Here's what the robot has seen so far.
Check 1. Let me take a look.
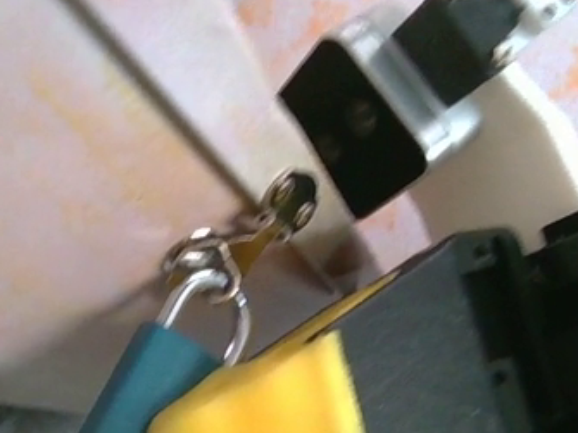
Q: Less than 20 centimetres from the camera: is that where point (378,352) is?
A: yes
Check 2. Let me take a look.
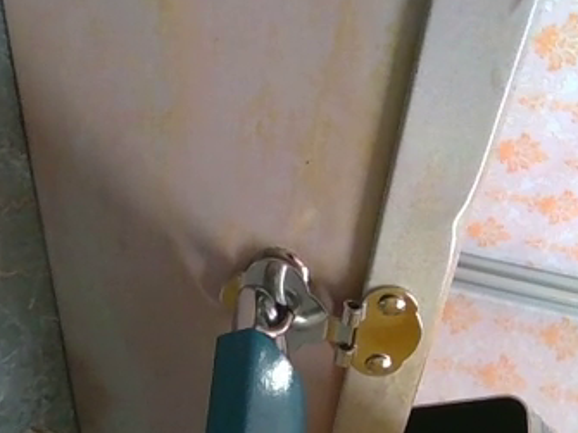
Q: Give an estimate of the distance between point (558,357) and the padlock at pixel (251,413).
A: approx. 81 centimetres
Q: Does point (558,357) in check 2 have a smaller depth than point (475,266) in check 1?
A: no
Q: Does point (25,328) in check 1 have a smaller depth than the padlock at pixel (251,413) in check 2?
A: no
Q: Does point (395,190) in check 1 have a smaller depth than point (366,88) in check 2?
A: no
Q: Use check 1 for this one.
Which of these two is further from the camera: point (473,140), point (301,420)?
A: point (473,140)
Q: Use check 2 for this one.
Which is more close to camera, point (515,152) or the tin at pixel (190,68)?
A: the tin at pixel (190,68)
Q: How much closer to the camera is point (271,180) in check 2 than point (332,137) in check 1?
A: 6 centimetres
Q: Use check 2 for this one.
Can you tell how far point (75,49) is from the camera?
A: approx. 12 centimetres
